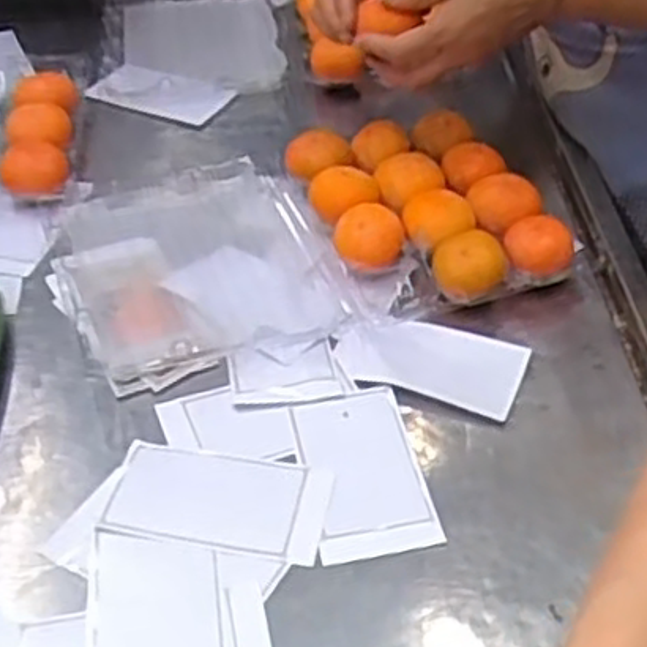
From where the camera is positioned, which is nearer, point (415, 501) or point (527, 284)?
point (415, 501)

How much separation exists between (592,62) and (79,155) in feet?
1.316

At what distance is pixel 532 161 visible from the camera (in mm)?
873

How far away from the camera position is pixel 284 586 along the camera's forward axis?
523mm

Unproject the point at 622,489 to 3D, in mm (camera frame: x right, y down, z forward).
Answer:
(173, 97, 569)

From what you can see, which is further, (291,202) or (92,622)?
(291,202)

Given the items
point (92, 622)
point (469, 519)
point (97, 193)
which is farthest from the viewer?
point (97, 193)

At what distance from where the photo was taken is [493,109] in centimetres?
95.1

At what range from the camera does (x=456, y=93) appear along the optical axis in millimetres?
918

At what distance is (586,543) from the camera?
54.0cm

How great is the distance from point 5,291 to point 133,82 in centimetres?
26.7

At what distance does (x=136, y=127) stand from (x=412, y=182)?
25.4 centimetres

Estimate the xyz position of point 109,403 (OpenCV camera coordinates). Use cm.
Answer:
(-13.2, 5.0, 62.0)

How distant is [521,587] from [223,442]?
194 millimetres

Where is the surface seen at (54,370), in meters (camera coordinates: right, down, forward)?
(-0.169, 0.030, 0.633)

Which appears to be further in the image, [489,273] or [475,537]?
[489,273]

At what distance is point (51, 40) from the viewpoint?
2.974ft

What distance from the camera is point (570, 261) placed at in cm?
68.3

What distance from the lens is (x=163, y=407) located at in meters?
0.618

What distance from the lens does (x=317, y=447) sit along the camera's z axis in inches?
23.34

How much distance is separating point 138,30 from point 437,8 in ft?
1.279

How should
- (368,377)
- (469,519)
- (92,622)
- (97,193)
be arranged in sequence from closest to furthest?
(92,622) → (469,519) → (368,377) → (97,193)

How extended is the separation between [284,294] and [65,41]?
377 millimetres
